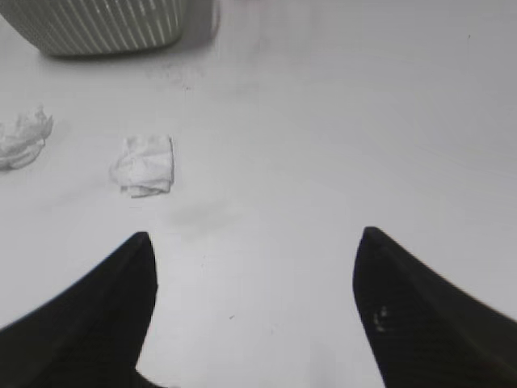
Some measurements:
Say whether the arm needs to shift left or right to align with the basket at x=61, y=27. Left
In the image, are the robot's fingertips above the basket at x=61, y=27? No
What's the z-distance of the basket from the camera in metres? ~0.414 m
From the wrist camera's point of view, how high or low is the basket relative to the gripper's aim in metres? Up 0.045 m
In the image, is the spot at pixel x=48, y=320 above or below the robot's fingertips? Below
